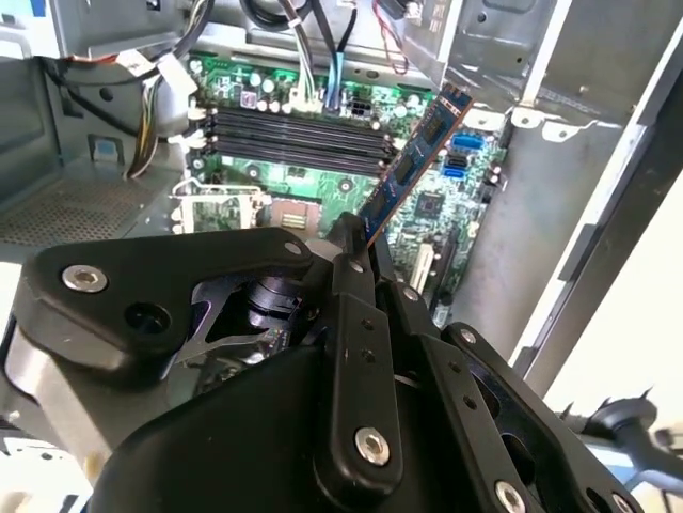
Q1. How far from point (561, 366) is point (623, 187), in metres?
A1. 0.104 metres.

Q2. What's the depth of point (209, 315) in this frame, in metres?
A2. 0.093 metres.

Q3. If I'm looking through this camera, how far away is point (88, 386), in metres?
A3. 0.065 metres.

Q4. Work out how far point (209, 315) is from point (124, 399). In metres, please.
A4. 0.029 metres.

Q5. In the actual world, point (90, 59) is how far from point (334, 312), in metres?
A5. 0.161 metres.

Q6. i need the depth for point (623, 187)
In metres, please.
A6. 0.183 metres.

